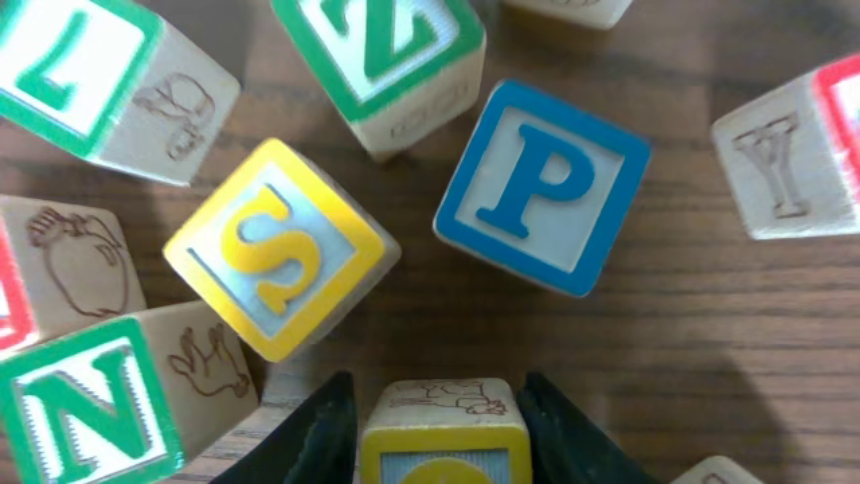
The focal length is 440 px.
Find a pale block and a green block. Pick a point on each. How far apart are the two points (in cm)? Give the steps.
Pale block: at (282, 253), depth ≈ 7.7 cm
Green block: at (85, 412), depth ≈ 7.7 cm
Difference in the image plane ≈ 4.5 cm
Depth difference = 7.7 − 7.7 = 0.0 cm
Straight-line distance = √(difference in the image plane² + depth difference²) = √(4.5² + 0.0²) = 4.5 cm
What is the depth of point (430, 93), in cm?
8.4
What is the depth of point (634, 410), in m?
0.10
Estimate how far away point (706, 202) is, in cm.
10.4
